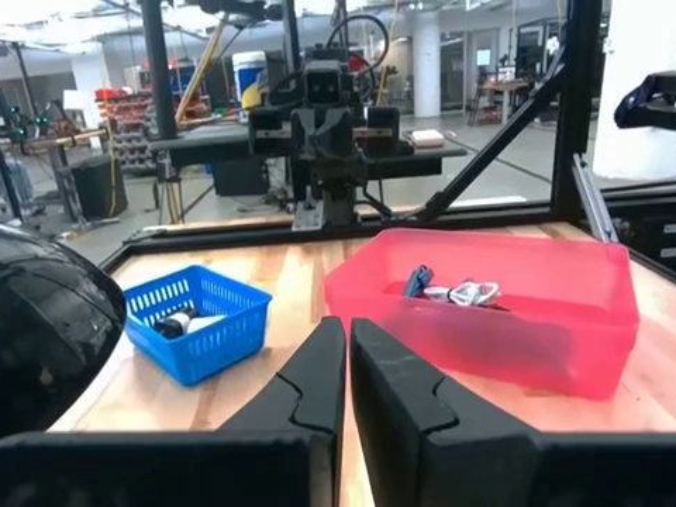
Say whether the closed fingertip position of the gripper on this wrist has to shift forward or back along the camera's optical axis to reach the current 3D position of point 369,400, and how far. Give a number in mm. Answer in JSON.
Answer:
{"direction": "back", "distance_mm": 26}

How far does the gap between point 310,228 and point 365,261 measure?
0.757 ft

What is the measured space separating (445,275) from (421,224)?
0.770ft

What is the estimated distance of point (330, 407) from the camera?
0.064 metres

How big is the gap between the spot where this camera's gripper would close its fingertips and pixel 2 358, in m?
0.146

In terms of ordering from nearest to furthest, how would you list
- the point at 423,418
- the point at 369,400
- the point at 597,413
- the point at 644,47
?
the point at 423,418, the point at 369,400, the point at 597,413, the point at 644,47

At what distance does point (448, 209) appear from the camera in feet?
2.772

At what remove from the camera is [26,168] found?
148.21 inches

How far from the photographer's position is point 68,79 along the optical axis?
3688 millimetres

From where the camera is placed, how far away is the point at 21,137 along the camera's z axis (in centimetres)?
340.6

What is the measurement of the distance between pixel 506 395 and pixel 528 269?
18.3 cm

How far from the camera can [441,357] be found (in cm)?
44.7

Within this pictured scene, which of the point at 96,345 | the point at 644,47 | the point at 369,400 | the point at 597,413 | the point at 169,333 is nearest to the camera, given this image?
the point at 369,400

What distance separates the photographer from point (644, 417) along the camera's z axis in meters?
0.390

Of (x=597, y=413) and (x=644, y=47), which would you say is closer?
(x=597, y=413)

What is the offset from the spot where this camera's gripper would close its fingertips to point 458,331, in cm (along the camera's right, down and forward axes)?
(10.6, 5.1, 31.2)

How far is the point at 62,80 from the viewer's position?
12.053 feet

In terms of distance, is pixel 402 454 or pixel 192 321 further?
pixel 192 321

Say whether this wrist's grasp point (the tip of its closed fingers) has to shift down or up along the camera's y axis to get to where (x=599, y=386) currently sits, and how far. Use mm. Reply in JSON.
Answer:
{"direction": "down", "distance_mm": 93}

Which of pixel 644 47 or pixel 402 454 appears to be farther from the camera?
pixel 644 47

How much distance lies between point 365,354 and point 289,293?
0.526 metres

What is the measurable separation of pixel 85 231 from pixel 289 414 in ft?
12.043

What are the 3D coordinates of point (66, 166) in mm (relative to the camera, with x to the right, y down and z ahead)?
(-2136, -683, 3430)

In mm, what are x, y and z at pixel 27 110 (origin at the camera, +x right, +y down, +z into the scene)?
(-2573, -1186, 3578)

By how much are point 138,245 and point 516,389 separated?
681 mm

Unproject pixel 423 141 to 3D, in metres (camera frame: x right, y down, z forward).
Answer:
(0.164, -0.219, 0.907)

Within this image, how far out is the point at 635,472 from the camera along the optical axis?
1.45 inches
